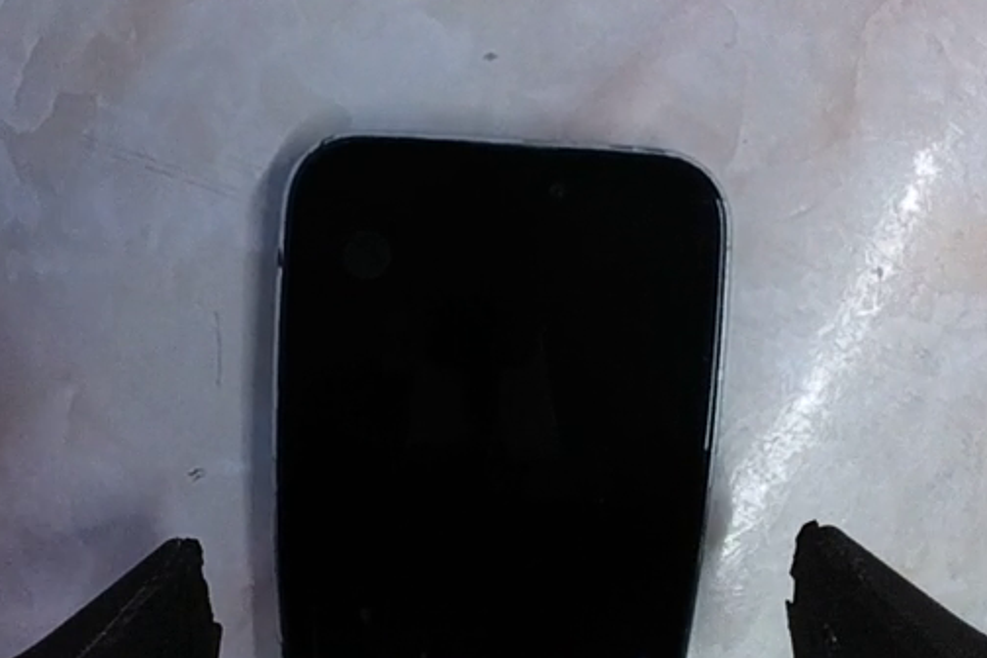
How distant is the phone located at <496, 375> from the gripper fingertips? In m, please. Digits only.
0.032
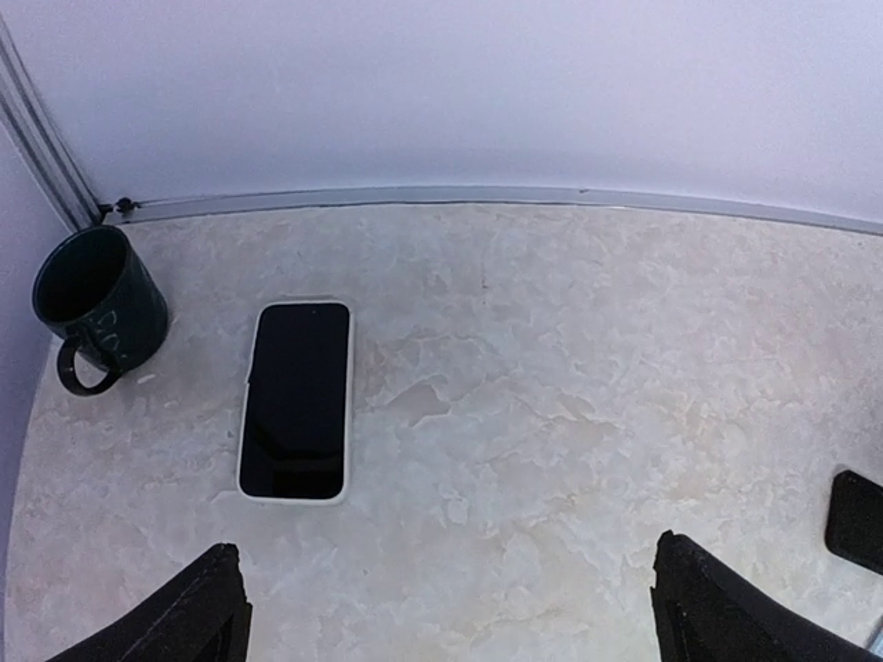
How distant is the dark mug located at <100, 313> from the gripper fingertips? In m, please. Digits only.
0.293
